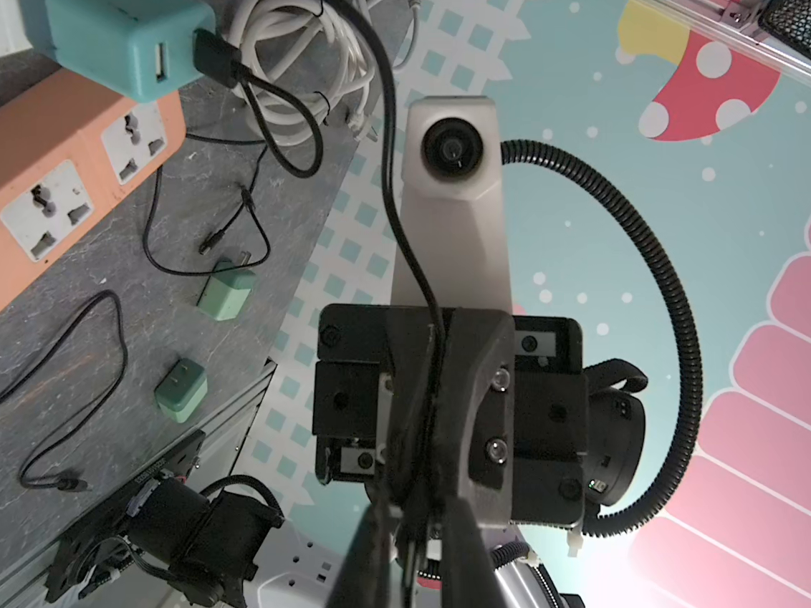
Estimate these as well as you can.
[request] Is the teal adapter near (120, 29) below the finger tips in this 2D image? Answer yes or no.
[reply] No.
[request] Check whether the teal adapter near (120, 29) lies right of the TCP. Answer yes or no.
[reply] No
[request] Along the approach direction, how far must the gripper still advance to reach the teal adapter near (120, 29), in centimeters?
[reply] About 10cm.
